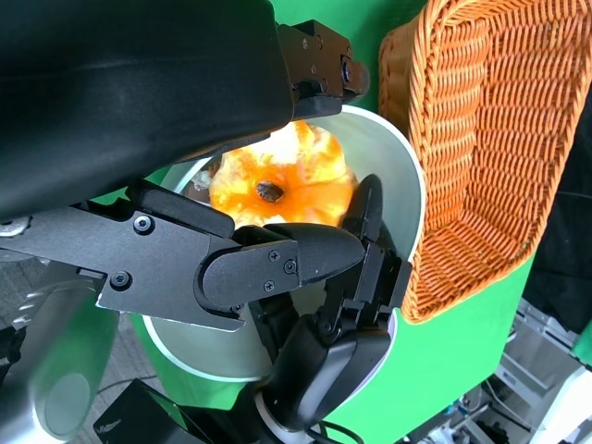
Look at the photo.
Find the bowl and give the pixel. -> [407, 185]
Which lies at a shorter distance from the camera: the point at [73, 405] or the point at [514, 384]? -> point at [73, 405]
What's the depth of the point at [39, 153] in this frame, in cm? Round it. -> 6
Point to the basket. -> [481, 139]
